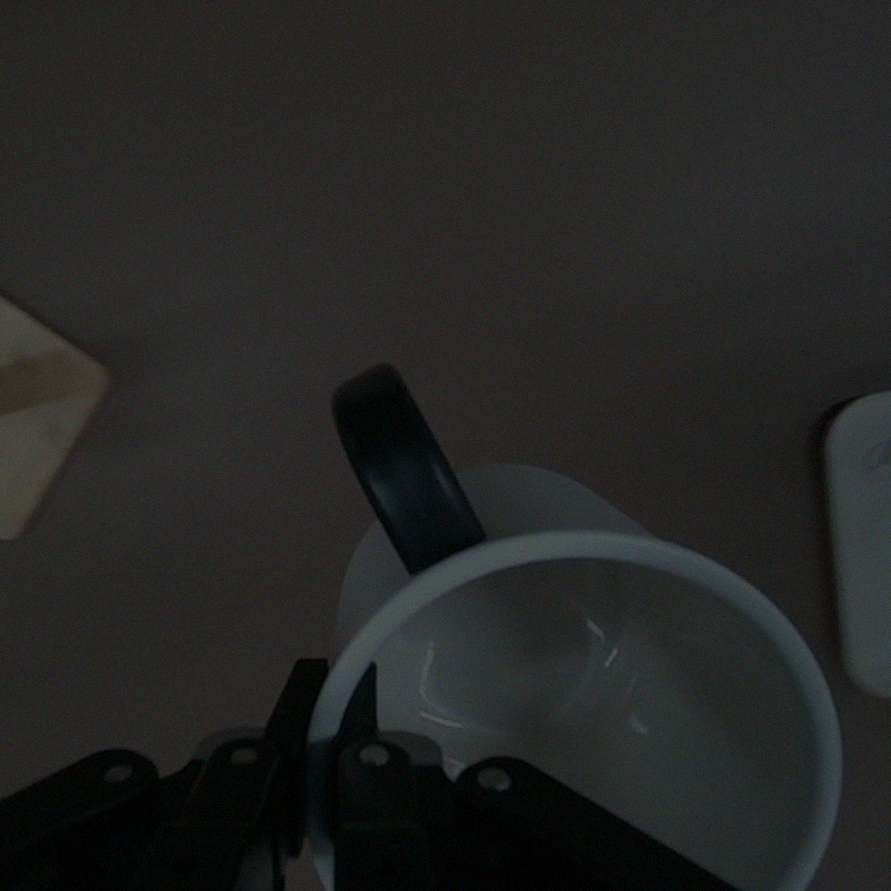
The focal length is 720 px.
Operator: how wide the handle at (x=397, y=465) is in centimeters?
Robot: 1.5 centimeters.
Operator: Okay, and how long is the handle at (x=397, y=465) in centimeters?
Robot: 3.6 centimeters.
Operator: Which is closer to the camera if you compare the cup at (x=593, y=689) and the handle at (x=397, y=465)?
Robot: The handle.
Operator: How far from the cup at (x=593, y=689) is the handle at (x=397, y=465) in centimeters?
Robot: 11.7 centimeters.
